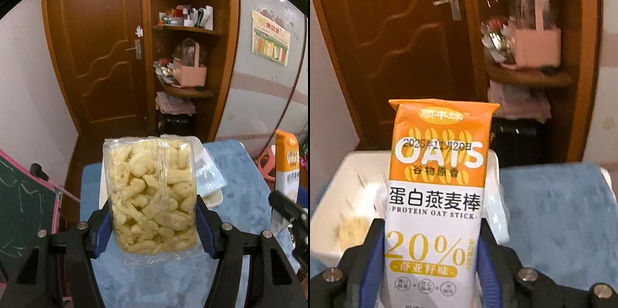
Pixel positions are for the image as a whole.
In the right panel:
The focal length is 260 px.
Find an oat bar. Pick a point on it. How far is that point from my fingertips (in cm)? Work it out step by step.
Where the fingertips would meet: at (430, 228), depth ≈ 12.9 cm
Oat bar: at (437, 204), depth ≈ 10.3 cm
Ahead = object depth − fingertip depth = 10.3 − 12.9 = -2.6 cm
Right of the fingertips ≈ 0.2 cm
Down from the fingertips ≈ -1.7 cm
Distance = √(ahead² + right² + down²) = √((-2.6)² + 0.2² + (-1.7)²) = 3.1 cm
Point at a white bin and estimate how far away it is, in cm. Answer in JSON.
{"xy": [327, 217], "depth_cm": 45.4}
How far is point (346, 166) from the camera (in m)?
0.53
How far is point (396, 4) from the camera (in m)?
1.22
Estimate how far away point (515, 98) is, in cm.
113.7
